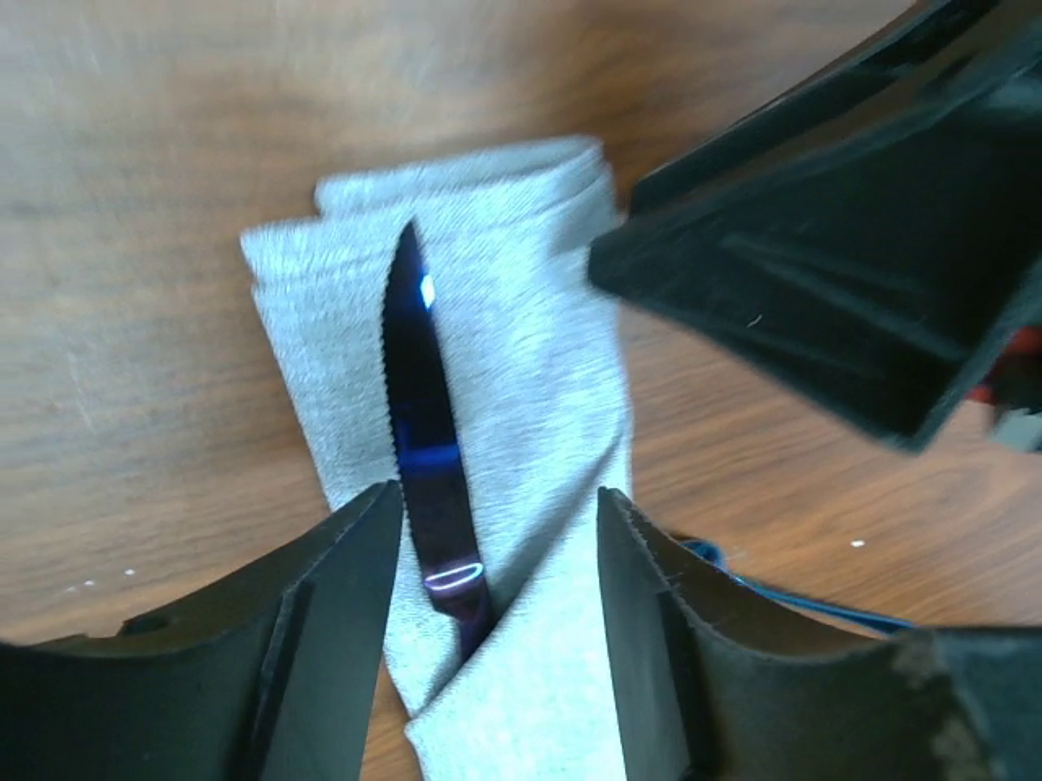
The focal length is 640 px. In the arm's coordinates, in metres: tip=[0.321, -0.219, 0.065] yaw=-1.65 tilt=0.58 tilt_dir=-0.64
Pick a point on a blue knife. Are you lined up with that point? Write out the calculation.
Blue knife: pixel (432, 472)
Where the gripper would land: (461, 444)
Offset right in the picture ≈ -0.008 m
Offset up in the picture ≈ -0.008 m
Picture right, in the arm's axes = (cos(yaw), sin(yaw)) = (cos(-1.65), sin(-1.65)) = (-0.079, -0.997)
Picture up, in the arm's axes = (-sin(yaw), cos(yaw)) = (0.997, -0.079)
Move = offset right * picture right + offset up * picture up = -0.008 * (-0.079, -0.997) + (-0.008) * (0.997, -0.079) = (-0.007, 0.009) m
Target = tip + move = (0.321, -0.219) + (-0.007, 0.009) = (0.314, -0.210) m
Length of the move = sqrt((-0.007)^2 + 0.009^2) = 0.011 m
Lined up (within 0.02 m)? 0.011 < 0.02, so yes
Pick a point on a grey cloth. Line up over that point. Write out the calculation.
Grey cloth: pixel (508, 218)
Where the gripper would land: (461, 444)
Offset right in the picture ≈ 0.012 m
Offset up in the picture ≈ 0.061 m
Picture right, in the arm's axes = (cos(yaw), sin(yaw)) = (cos(-1.65), sin(-1.65)) = (-0.079, -0.997)
Picture up, in the arm's axes = (-sin(yaw), cos(yaw)) = (0.997, -0.079)
Move = offset right * picture right + offset up * picture up = 0.012 * (-0.079, -0.997) + 0.061 * (0.997, -0.079) = (0.060, -0.017) m
Target = tip + move = (0.321, -0.219) + (0.060, -0.017) = (0.381, -0.236) m
Length of the move = sqrt(0.060^2 + (-0.017)^2) = 0.062 m
Lined up to begin with (within 0.02 m)? 0.062 >= 0.02, so no
